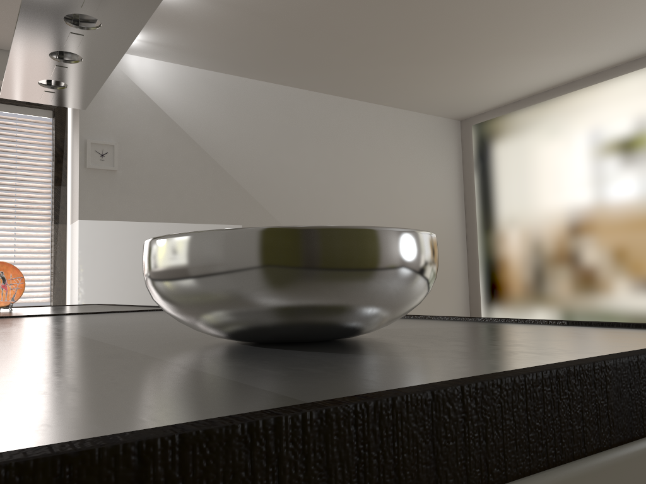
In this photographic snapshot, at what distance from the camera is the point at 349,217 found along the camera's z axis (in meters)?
4.56

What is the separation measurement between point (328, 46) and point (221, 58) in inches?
29.2

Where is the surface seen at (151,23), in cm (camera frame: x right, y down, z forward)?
(-100, -128, 326)

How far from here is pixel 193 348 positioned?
53cm

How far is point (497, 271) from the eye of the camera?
4.96 m

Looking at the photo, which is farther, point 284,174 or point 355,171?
point 355,171

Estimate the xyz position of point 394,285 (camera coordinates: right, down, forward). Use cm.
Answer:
(6, 4, 49)

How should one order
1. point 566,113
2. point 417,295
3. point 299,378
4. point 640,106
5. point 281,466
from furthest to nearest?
point 566,113
point 640,106
point 417,295
point 299,378
point 281,466

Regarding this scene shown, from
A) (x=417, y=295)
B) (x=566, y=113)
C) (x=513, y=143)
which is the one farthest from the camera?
(x=513, y=143)

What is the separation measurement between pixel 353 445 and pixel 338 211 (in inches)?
169

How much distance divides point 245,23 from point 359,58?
896 mm

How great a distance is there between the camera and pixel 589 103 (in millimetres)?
4275

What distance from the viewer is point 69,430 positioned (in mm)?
223

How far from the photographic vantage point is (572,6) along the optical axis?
3210 mm

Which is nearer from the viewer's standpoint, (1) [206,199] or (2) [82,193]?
(2) [82,193]

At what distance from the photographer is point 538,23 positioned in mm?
3410

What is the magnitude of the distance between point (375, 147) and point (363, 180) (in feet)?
1.10

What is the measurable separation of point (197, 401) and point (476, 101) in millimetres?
4944

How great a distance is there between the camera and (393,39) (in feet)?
11.7

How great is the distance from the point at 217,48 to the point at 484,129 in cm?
264

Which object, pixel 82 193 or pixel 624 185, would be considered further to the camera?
pixel 624 185

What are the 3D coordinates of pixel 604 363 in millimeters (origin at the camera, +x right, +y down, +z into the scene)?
(173, 75, 344)

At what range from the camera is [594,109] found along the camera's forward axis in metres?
4.24
